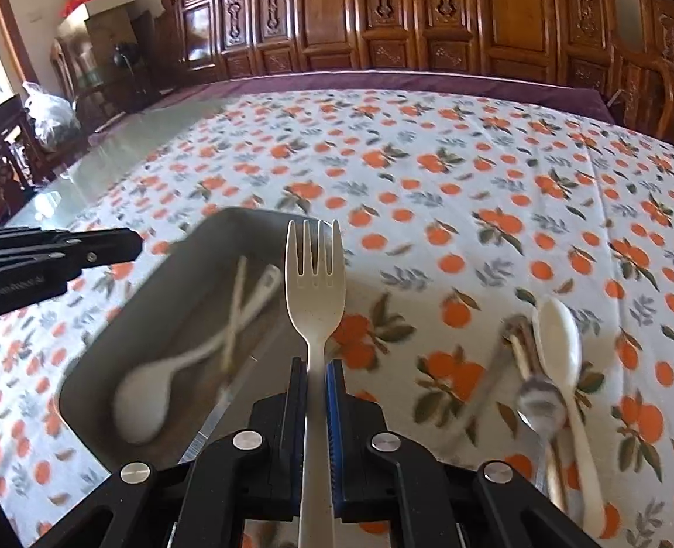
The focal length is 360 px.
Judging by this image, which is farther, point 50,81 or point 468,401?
point 50,81

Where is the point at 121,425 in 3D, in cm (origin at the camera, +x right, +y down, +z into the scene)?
(-14.5, 10.3, 19.8)

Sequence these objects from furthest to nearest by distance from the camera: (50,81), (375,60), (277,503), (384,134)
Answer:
(50,81) > (375,60) > (384,134) > (277,503)

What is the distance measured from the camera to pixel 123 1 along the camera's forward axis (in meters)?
1.277

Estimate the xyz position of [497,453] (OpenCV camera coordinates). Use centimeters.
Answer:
(9.1, 9.9, 16.9)

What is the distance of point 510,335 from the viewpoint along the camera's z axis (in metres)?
0.222

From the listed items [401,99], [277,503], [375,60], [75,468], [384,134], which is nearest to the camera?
[277,503]

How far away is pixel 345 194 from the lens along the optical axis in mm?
367

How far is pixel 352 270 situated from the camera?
0.941 feet

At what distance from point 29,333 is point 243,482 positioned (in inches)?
15.73

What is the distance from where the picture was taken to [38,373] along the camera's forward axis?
25.1cm

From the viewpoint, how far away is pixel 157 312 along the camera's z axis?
249mm

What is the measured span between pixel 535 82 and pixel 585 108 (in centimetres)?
24.3

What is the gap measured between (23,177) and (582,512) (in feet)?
6.462

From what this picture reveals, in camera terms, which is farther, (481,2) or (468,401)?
(481,2)

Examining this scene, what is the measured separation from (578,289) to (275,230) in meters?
0.245

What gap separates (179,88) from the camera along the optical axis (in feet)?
5.322

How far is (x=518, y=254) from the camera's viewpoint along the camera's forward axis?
0.889 feet

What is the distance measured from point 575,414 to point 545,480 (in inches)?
1.71

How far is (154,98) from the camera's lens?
156.0 centimetres

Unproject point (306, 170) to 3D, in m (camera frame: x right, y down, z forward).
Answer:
(-0.035, -0.123, 0.415)

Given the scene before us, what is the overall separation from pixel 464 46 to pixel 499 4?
20.7 centimetres

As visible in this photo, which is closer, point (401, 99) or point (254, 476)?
point (254, 476)
